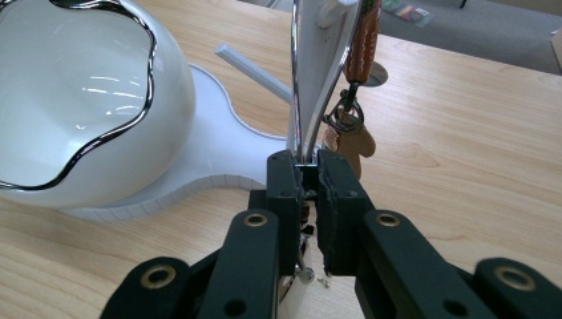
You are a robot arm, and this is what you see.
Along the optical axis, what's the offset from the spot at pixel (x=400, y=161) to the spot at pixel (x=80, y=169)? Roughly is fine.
Close to -11 centimetres.
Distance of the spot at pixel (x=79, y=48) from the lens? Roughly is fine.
Roughly 20 centimetres.
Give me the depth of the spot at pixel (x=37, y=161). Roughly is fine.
Depth: 20 centimetres.
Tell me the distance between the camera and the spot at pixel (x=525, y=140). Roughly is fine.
Close to 27 centimetres.
